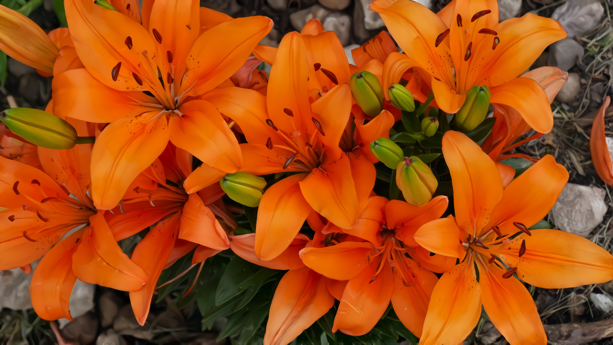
### What distance is the orange lily @ [298, 142] from the camera at? Tell me briefly.
Its depth is about 0.294 metres.

### Find the real distance, not the image one, between the unopened lily bud @ [415, 180] and the green leaf @ [240, 279]. Tell me briefly.
Close to 0.164 metres.

### Tell me which of the unopened lily bud @ [415, 180] and the green leaf @ [240, 279] sits nearer to the lens. Tell me briefly.
Closer: the unopened lily bud

### For the log: distance between the spot at pixel [203, 59] and the orange lily @ [298, 142]? Tell me briefly.
Roughly 0.081 metres.

### how far the spot at pixel [303, 161] from the spot at pixel [518, 197]
Tell me briefly.
Around 0.142 metres.

### Is the spot at pixel [518, 197] nearer than 0.2 metres to the camera or not? Answer yes or no.
No

